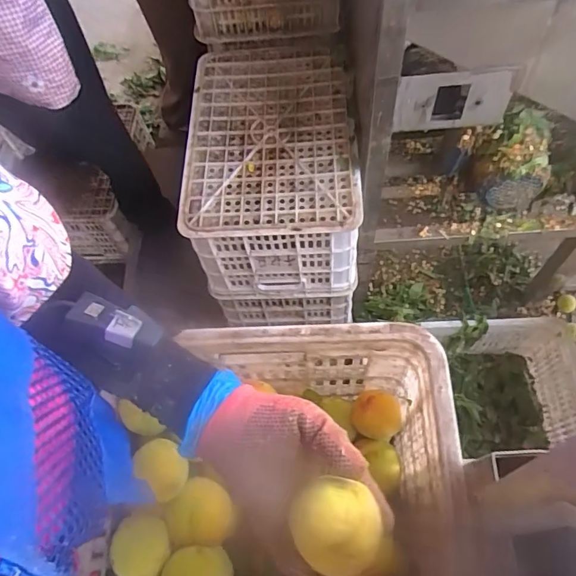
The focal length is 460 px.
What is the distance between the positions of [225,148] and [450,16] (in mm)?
468

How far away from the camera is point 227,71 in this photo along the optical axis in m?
1.046

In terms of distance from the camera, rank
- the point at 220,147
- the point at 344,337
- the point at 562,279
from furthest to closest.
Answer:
the point at 562,279
the point at 220,147
the point at 344,337

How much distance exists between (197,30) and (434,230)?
2.360 ft

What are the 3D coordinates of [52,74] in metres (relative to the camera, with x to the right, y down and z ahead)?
(-0.481, -0.437, 0.945)

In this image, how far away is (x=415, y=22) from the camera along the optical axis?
0.677 m

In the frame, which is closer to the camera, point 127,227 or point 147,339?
point 147,339

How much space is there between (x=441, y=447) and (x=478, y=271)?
1251 millimetres

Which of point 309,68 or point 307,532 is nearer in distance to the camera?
point 307,532

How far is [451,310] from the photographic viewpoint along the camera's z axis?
1.516 metres

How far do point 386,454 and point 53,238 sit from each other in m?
0.446

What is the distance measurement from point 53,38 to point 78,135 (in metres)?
0.292

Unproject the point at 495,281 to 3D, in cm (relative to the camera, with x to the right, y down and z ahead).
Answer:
(67.8, -2.0, 151.1)

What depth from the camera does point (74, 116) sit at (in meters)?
1.112

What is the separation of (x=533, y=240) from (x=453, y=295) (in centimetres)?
34.2

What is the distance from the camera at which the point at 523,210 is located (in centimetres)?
122.9

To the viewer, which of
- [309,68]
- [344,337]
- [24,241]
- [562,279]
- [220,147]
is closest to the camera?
[24,241]

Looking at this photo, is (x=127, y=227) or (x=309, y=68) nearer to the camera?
(x=309, y=68)

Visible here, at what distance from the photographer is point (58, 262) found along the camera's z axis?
352 mm

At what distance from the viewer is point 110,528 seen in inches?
18.36

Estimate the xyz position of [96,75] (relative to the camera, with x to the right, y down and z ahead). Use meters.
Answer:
(-0.418, -0.464, 1.011)

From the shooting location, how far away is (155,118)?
1994 mm

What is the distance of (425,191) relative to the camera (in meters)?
1.166
